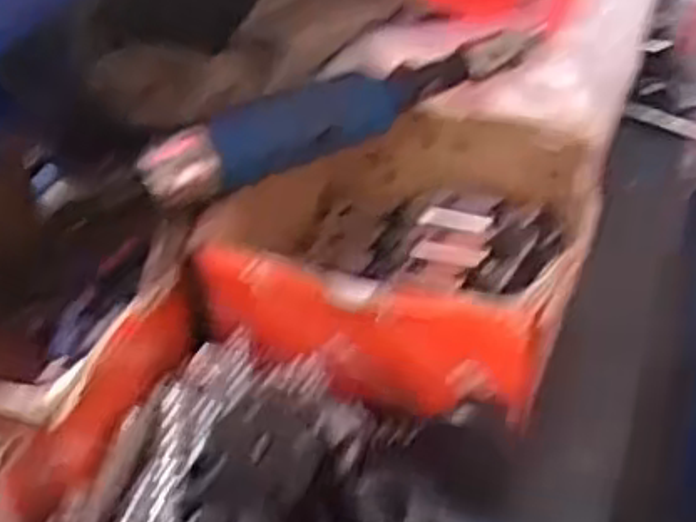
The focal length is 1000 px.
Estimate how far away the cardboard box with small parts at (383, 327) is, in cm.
47.9
